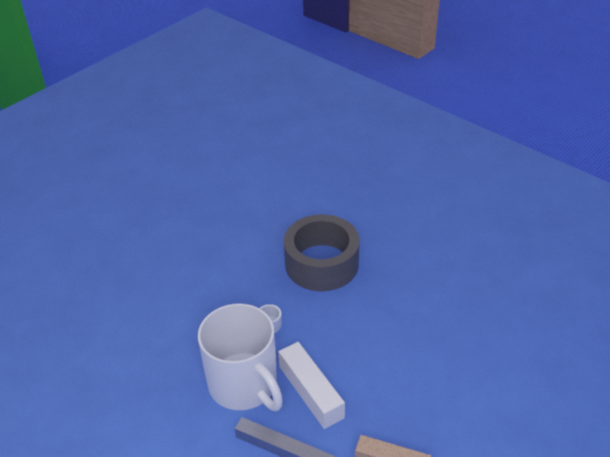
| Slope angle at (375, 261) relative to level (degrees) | 0 |
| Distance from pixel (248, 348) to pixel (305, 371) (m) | 0.09 |
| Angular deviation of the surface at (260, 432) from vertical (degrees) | 90 |
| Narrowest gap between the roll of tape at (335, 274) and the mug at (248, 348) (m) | 0.13 |
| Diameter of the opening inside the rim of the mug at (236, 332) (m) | 0.08 |
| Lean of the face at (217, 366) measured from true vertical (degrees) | 0 |
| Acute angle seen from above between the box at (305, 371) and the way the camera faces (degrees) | 30 |
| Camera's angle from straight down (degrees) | 47 |
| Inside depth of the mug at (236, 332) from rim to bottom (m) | 0.09 |
